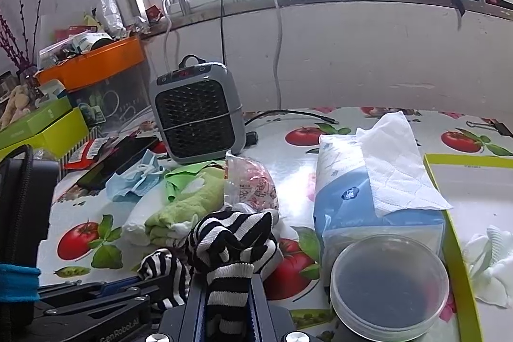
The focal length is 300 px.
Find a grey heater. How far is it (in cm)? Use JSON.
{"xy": [196, 102], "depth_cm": 35.9}
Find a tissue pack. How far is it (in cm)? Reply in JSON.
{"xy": [345, 217], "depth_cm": 17.2}
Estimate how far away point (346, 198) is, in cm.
17.9
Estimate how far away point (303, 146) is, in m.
0.39
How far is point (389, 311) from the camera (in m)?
0.12
